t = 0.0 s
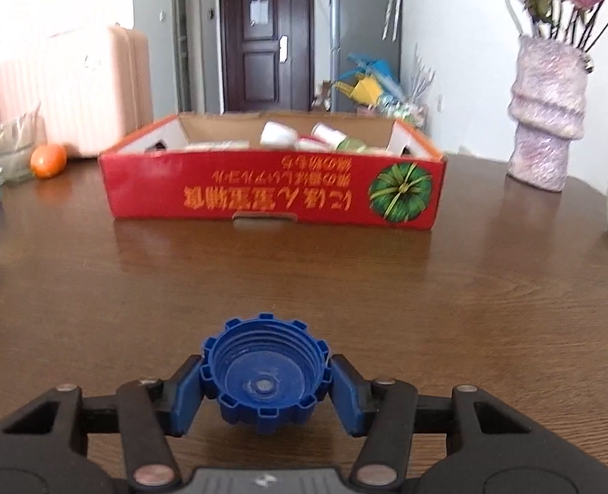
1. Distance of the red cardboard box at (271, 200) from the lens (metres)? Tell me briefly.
The camera is 0.341 metres from the red cardboard box at (271, 200).
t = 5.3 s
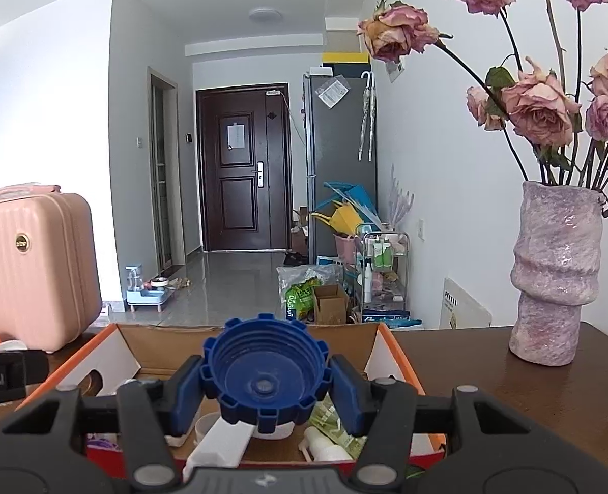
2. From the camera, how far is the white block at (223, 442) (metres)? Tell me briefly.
Roughly 0.202 metres.
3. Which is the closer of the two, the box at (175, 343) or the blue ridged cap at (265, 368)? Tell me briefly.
The blue ridged cap is closest.
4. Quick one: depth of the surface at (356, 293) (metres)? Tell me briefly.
The depth is 2.201 metres.
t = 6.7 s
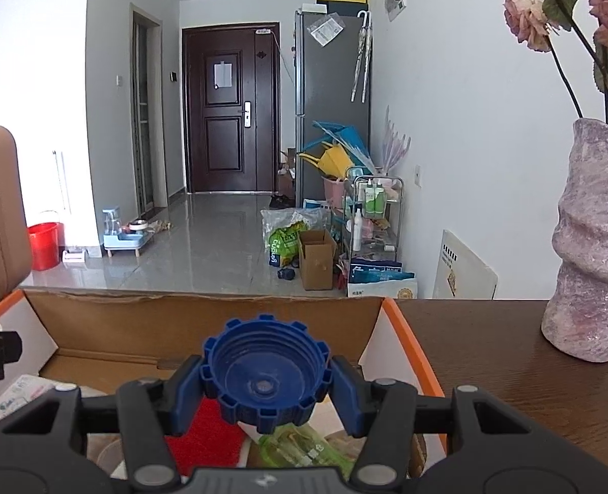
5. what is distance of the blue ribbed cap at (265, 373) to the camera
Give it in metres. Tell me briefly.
0.136 metres, roughly.
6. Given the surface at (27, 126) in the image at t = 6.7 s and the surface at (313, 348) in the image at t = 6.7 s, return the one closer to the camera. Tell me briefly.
The surface at (313, 348) in the image at t = 6.7 s, it seems.
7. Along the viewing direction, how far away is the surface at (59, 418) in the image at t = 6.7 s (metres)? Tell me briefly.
Roughly 0.063 metres.
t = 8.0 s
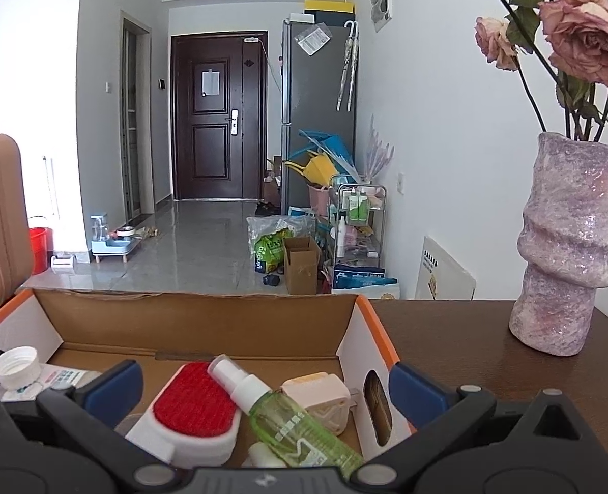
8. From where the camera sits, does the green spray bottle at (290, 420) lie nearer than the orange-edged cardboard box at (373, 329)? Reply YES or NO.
YES
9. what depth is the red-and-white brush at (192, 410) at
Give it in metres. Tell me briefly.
0.195 metres or so.
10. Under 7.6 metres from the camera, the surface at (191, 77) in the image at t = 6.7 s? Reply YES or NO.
YES
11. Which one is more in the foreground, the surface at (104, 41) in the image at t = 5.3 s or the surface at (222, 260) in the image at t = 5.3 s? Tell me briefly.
Should be the surface at (104, 41) in the image at t = 5.3 s.
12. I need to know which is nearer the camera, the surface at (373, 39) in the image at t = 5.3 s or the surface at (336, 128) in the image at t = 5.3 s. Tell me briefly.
The surface at (373, 39) in the image at t = 5.3 s.
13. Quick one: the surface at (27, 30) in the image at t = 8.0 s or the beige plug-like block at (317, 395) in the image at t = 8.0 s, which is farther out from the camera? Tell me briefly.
The surface at (27, 30) in the image at t = 8.0 s lies farther out.
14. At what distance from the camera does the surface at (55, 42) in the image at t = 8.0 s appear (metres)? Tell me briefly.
I'd say 1.967 metres.
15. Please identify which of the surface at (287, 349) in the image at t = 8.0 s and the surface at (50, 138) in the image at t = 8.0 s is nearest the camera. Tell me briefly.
Looks like the surface at (287, 349) in the image at t = 8.0 s.
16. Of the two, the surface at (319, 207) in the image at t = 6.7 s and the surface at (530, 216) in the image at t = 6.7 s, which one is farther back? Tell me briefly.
I'd go with the surface at (319, 207) in the image at t = 6.7 s.
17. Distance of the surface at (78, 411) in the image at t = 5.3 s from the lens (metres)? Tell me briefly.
It's roughly 0.070 metres from the lens.
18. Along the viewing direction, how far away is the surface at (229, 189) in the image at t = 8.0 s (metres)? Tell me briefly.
That's 4.610 metres.
